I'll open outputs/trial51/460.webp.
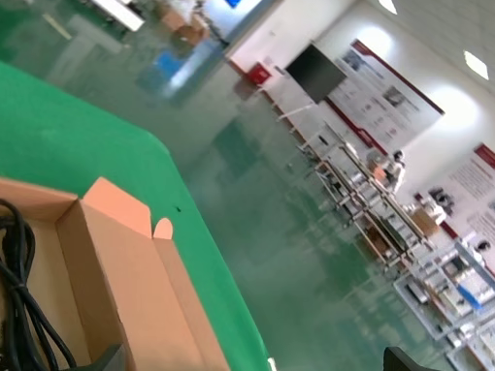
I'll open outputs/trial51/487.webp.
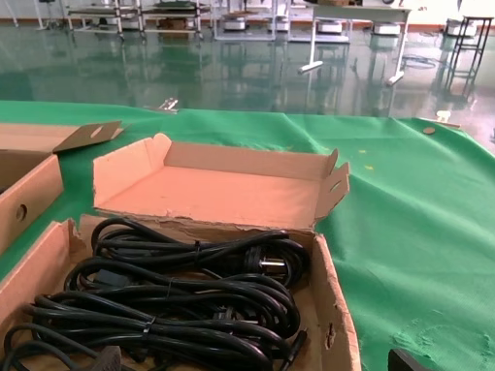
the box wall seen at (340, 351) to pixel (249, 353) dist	0.06 m
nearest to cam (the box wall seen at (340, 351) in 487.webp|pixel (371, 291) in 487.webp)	the box wall seen at (340, 351) in 487.webp
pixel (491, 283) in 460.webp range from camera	3.96 m
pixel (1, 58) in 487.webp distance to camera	3.92 m
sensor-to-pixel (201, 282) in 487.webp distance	0.29 m
